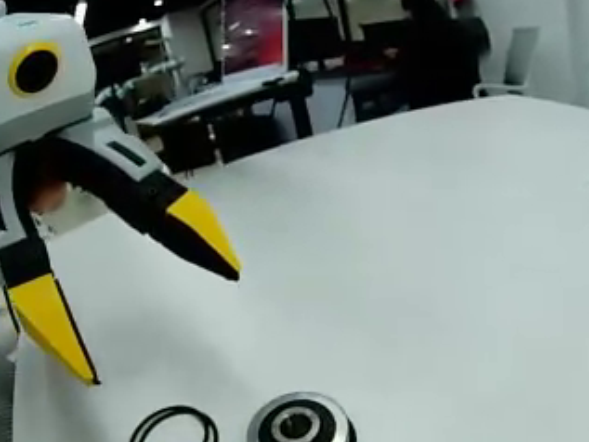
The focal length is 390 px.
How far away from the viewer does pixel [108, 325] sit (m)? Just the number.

0.258

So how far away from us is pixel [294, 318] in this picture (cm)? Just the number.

23.1

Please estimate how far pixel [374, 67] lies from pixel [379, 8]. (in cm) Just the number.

160.1

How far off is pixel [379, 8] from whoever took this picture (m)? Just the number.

3.037

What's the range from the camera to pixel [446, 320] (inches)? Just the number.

8.1

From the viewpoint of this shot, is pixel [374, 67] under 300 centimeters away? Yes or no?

Yes.

